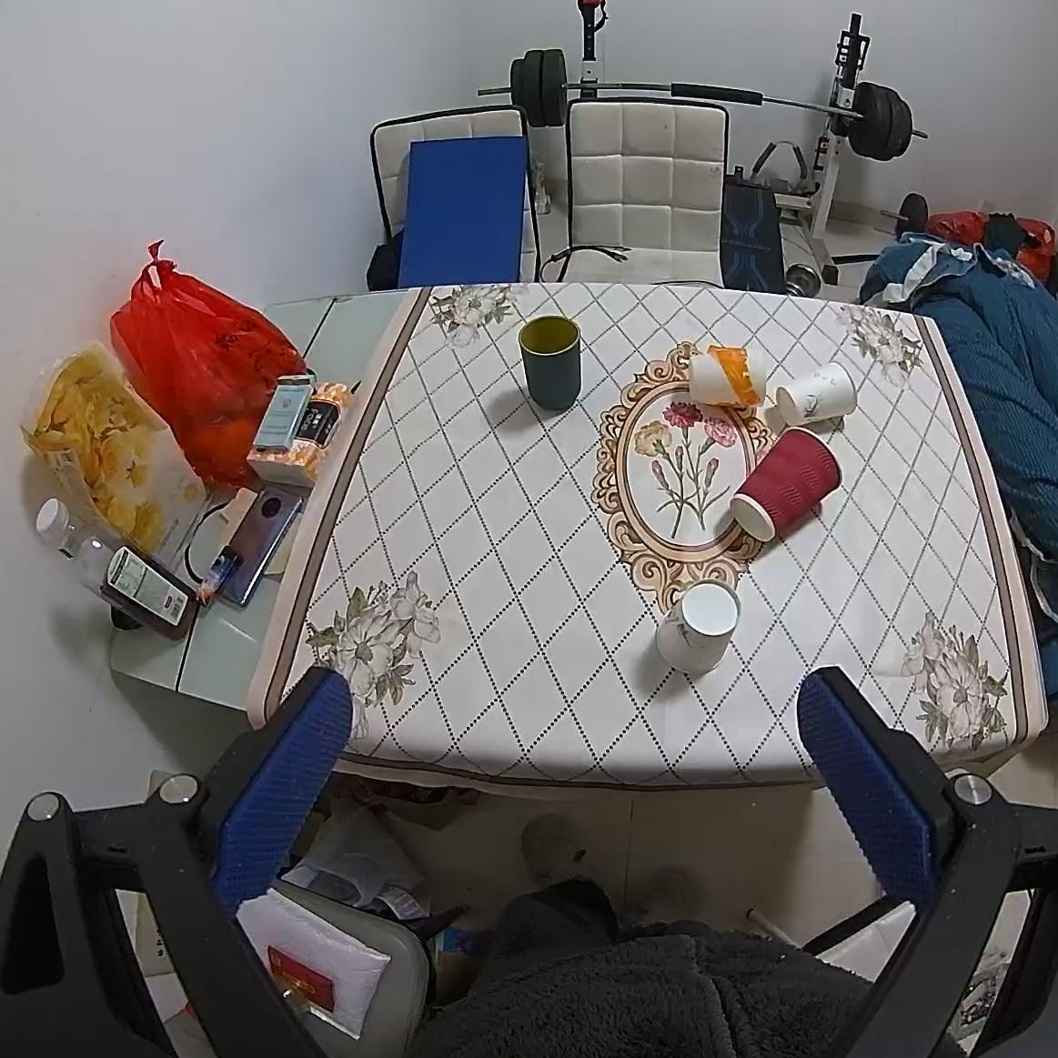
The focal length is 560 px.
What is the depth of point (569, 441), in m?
0.683
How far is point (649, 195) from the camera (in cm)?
129.3
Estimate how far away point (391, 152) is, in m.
1.192
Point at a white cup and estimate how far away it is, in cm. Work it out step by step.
Location: (696, 631)
Edges: (672, 608), (728, 645)
Apparent span = sqrt((728 - 672)**2 + (645 - 608)**2) = 67 px
Physical span ~ 6.0 cm
Depth = focal length * physical span / apparent span = 560 * 6.0 / 67 = 50.1 cm
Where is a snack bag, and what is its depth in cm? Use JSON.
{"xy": [115, 459], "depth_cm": 49.0}
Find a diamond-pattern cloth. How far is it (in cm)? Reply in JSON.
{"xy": [545, 680], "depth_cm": 53.1}
